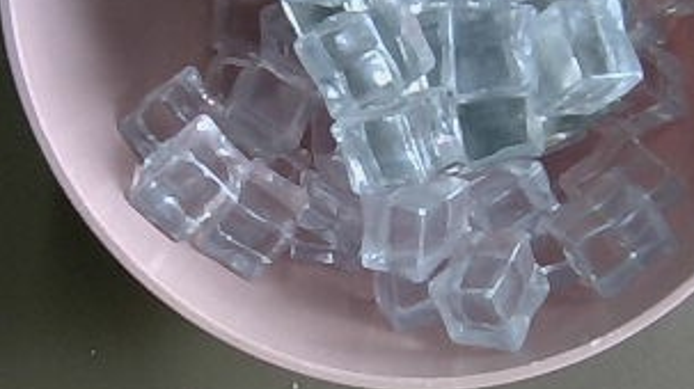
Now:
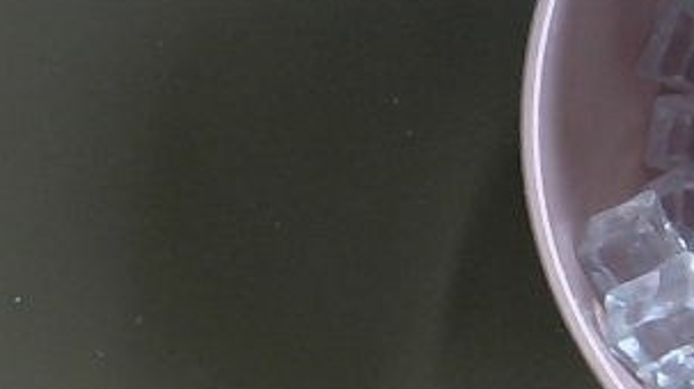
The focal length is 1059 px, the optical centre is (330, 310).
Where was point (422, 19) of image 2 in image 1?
out of view
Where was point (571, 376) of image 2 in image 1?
hidden
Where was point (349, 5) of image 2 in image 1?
out of view
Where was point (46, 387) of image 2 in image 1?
out of view
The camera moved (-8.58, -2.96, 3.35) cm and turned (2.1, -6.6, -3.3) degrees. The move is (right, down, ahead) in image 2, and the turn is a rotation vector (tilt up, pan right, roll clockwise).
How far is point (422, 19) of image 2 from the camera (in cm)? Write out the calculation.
Match in image 1: out of view, so can't triangulate
Depth ≈ 32.8 cm
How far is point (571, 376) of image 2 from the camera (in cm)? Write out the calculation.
Match in image 1: hidden, so can't triangulate
Depth ≈ 33.0 cm
